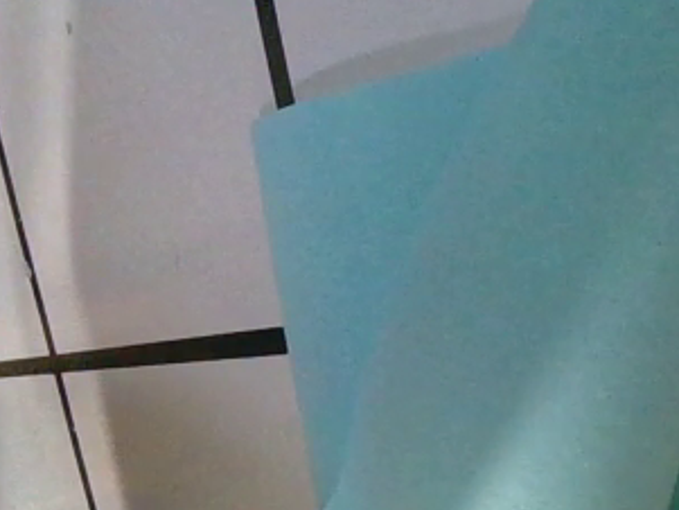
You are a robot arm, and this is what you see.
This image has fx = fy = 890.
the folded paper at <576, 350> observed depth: 8.4 cm
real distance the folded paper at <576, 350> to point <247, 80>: 6.1 cm
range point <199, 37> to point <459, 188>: 5.3 cm
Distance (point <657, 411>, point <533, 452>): 1.5 cm
